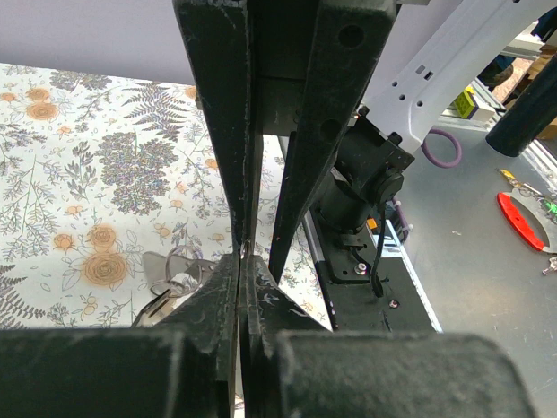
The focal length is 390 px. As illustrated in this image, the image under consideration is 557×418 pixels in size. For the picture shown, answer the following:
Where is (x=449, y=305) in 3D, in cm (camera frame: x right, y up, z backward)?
(20.5, -11.6, -47.7)

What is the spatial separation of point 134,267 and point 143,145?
0.656 ft

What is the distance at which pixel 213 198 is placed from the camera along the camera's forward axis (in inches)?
19.35

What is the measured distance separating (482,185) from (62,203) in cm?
64.7

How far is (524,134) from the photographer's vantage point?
2.448ft

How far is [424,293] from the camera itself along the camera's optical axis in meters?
0.480

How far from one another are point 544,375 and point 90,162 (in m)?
0.592

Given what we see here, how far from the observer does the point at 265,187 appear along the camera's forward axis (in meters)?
0.532

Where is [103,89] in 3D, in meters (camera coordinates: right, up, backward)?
(-0.273, 0.187, -0.582)

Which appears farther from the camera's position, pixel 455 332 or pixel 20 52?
pixel 20 52

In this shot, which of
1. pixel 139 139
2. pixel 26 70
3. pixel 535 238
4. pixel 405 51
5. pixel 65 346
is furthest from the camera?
pixel 405 51

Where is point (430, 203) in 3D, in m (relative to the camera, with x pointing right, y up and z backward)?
(0.230, 0.009, -0.606)

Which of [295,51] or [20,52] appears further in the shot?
[20,52]

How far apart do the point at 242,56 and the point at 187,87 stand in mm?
570

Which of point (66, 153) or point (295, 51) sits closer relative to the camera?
point (295, 51)

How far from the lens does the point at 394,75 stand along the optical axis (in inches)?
30.77

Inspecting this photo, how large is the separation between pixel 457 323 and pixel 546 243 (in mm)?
261

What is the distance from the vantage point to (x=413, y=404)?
30 millimetres

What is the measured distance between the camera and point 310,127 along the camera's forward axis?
5.28 inches

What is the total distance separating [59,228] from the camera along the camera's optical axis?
40.0 cm

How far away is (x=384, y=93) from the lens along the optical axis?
0.406 m

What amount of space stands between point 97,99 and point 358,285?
0.458 m

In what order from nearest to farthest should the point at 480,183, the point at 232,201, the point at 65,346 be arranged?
the point at 65,346, the point at 232,201, the point at 480,183
